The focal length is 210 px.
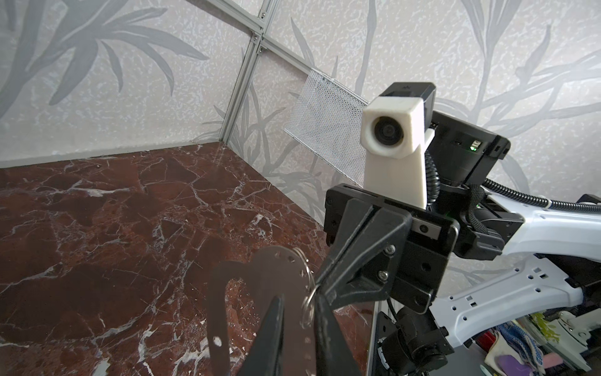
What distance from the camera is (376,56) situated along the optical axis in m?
0.595

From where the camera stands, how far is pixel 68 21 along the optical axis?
0.358 metres

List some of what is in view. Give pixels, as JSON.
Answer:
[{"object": "keyring", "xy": [307, 311]}]

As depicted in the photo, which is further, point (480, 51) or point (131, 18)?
point (480, 51)

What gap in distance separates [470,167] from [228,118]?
785mm

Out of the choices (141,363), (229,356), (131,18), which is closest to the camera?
(141,363)

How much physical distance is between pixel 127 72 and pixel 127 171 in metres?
0.204

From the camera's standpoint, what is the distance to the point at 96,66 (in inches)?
16.57

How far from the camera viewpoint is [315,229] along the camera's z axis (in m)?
0.685

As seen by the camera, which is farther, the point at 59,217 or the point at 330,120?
the point at 330,120

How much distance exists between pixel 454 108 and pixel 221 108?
2.405 feet

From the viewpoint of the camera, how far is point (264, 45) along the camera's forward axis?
69.1cm

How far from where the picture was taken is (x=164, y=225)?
42.8cm

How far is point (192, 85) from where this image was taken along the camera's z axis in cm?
62.1

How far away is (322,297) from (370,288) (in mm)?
80

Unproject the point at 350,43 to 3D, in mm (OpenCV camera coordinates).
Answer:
(147, -389, 612)

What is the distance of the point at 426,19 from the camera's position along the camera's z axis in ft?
1.750

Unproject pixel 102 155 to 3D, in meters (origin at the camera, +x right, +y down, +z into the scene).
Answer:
(-0.448, -0.067, 0.478)
